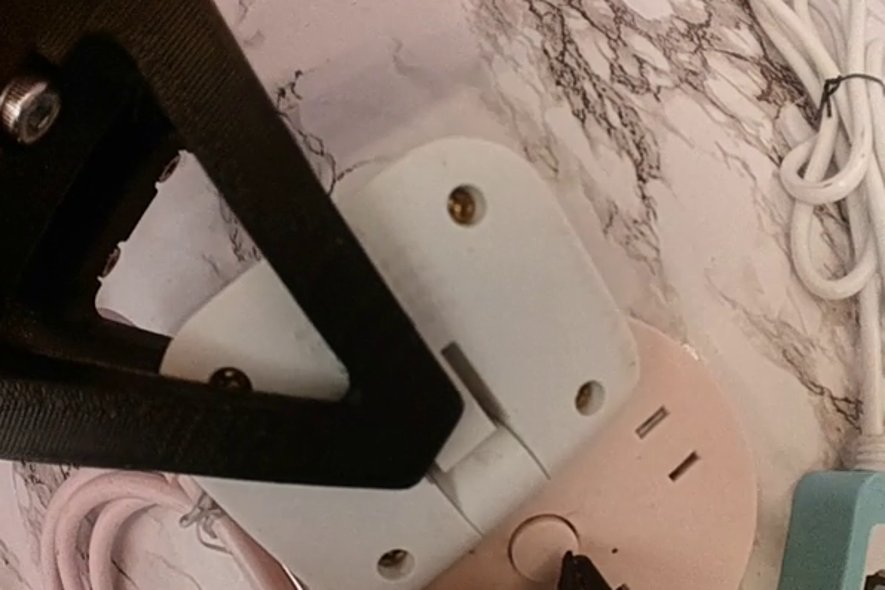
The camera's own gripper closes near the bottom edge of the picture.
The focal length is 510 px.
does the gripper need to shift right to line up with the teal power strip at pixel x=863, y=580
yes
